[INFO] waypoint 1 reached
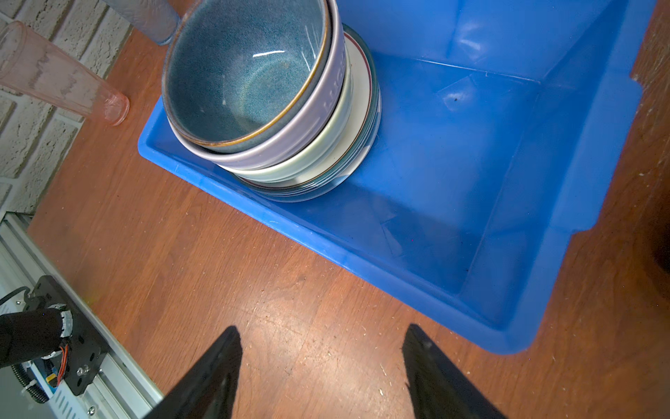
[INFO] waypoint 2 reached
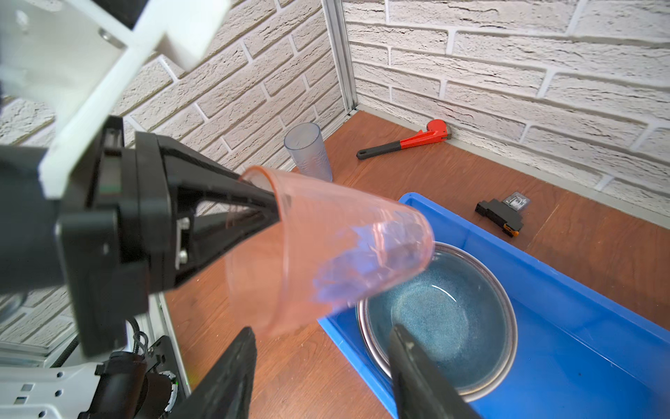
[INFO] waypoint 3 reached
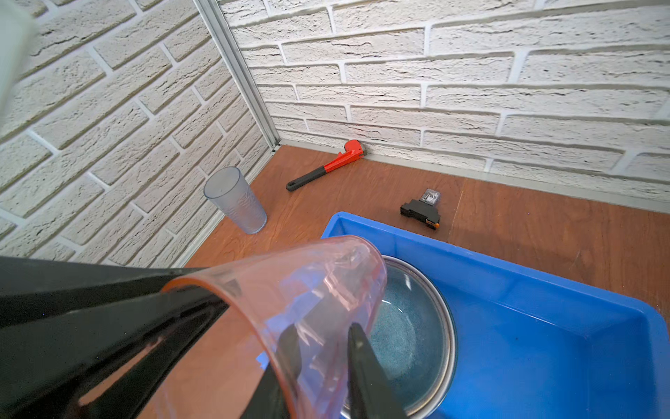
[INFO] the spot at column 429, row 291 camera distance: 25 centimetres.
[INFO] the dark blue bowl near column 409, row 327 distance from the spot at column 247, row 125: 66 centimetres.
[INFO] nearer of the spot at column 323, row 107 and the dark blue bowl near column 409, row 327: The dark blue bowl near column 409, row 327.
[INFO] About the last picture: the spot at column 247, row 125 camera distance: 72 centimetres.
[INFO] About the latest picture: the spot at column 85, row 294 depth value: 8 centimetres.
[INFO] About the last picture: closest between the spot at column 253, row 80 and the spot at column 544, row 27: The spot at column 544, row 27.
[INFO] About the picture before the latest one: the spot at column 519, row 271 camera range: 31 centimetres.
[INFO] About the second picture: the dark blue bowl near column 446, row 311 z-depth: 29 centimetres.
